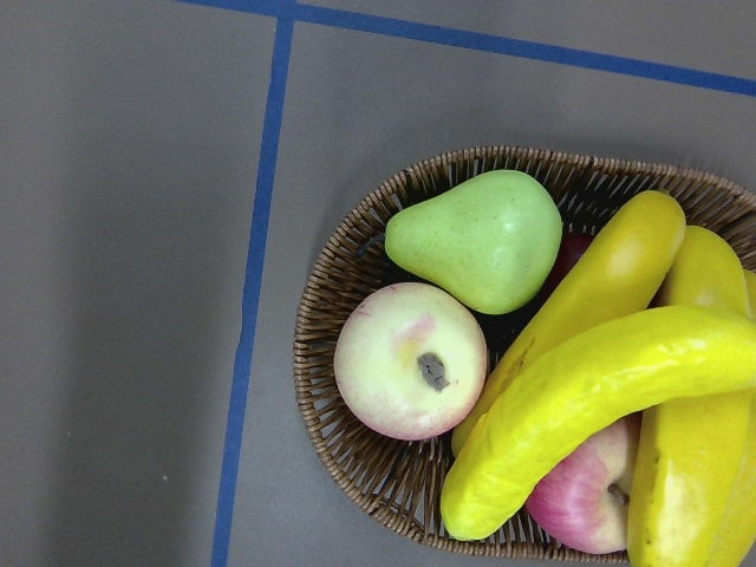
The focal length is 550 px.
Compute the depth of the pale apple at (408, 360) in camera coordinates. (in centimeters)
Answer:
about 26.5 centimeters
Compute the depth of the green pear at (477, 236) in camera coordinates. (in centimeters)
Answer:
about 27.0 centimeters
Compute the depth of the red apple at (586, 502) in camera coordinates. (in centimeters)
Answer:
about 27.2 centimeters
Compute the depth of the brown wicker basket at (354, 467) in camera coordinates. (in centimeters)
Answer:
about 31.1 centimeters
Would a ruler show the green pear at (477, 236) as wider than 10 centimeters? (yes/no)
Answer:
no
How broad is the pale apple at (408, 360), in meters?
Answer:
about 0.077 meters
